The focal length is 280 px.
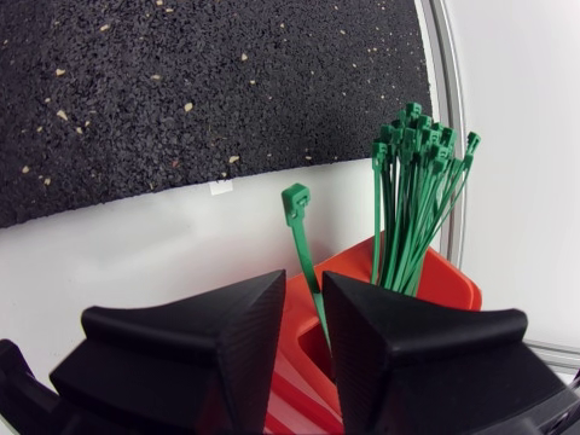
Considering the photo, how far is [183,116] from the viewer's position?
12.2 centimetres

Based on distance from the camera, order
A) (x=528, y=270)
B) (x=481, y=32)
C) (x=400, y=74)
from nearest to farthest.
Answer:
1. (x=400, y=74)
2. (x=481, y=32)
3. (x=528, y=270)

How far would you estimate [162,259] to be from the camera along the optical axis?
137 millimetres

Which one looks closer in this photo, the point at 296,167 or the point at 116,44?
the point at 116,44

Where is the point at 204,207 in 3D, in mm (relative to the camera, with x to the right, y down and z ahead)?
(-48, -5, 150)

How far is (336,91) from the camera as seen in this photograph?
19.2 cm

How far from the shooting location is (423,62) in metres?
0.30

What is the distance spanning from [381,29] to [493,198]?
352 mm

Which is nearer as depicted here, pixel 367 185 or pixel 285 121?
pixel 285 121

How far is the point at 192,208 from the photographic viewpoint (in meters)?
0.14

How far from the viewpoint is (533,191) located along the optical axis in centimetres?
32.5

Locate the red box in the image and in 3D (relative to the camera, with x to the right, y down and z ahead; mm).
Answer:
(423,288), at (100, 55, 187)

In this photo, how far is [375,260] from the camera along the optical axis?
0.478 ft

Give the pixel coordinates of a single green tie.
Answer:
(300, 236)

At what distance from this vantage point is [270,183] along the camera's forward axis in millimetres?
177

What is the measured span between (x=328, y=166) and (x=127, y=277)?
0.526ft

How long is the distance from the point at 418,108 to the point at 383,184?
4.8 centimetres

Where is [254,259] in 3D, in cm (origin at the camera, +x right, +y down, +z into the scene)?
(-2.3, 2.7, 17.7)

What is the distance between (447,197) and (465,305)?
8.8 cm
